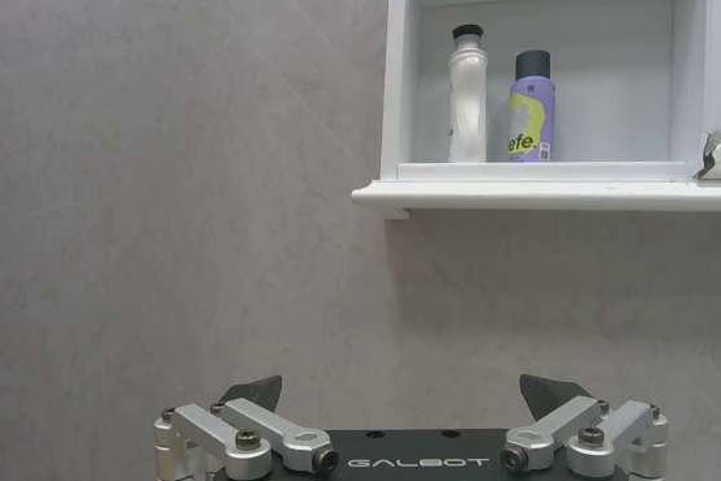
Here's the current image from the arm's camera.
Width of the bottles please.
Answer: 3.3 centimeters.
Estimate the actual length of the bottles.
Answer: 13.9 centimeters.
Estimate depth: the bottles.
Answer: 50.4 centimeters.
